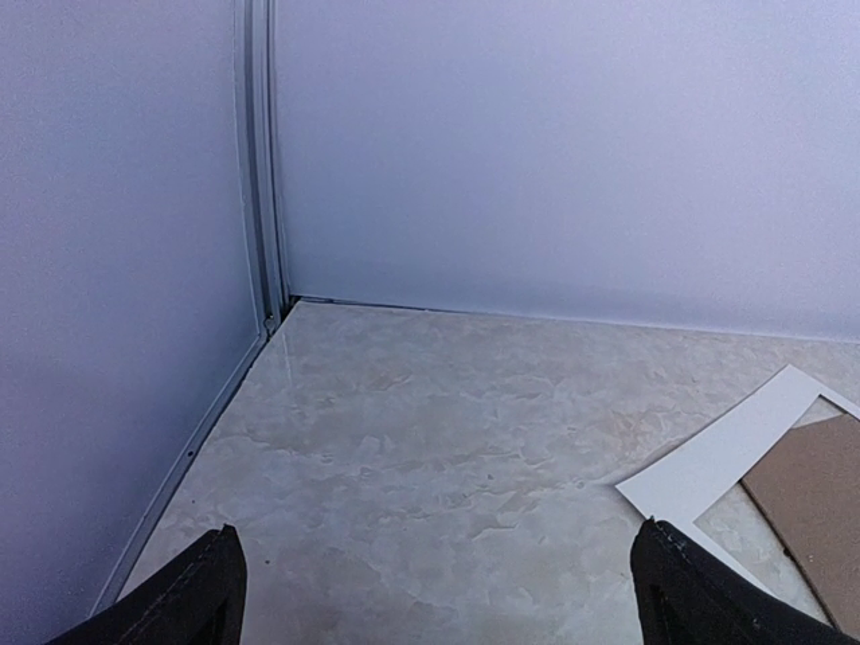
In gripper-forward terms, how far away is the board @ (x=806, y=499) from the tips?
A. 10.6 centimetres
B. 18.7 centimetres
A
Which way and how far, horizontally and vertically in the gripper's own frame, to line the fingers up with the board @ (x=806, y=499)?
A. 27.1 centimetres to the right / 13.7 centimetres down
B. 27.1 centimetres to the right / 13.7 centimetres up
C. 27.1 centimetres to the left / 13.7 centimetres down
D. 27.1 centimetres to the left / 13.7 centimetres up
A
